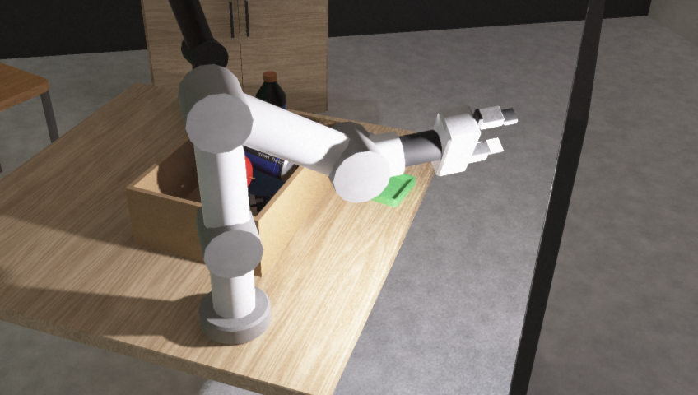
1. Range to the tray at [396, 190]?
1.53 m.
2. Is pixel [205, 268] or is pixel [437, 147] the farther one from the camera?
Pixel [205, 268].
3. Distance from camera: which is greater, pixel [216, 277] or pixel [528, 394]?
Pixel [528, 394].
